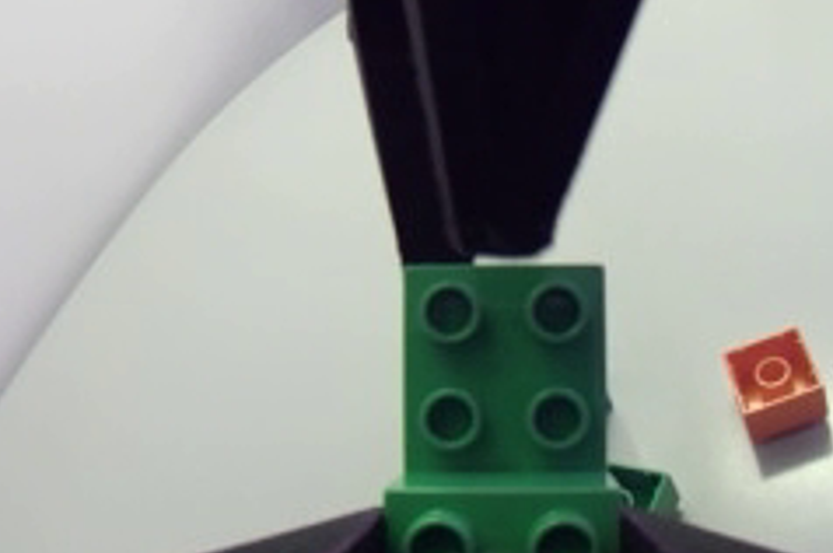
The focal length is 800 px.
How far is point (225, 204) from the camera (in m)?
0.633
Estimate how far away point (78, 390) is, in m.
0.540
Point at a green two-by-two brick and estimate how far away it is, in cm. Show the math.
Position in the image: (505, 502)
Edge pixels: (393, 486), (614, 486)
Apparent size = 614 - 393 = 221 px
Physical size ≈ 3.0 cm
Distance = focal length · physical size / apparent size = 800 · 3.0 / 221 = 10.9 cm
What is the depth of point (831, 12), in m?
0.457
